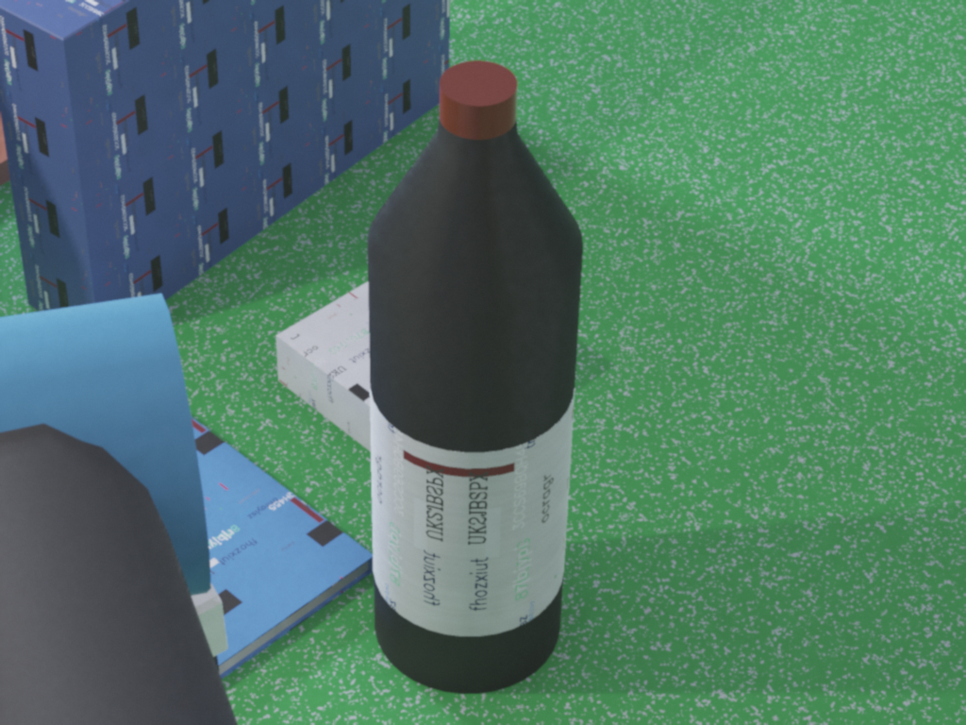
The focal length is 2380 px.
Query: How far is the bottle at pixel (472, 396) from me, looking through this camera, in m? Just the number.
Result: 0.97
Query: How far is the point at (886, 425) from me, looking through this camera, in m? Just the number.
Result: 1.23
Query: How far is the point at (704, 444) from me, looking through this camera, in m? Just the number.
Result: 1.22
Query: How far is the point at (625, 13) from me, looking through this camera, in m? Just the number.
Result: 1.51
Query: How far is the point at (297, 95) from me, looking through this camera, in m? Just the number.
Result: 1.31
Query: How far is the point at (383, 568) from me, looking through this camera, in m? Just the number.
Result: 1.07
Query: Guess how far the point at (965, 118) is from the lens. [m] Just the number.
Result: 1.43
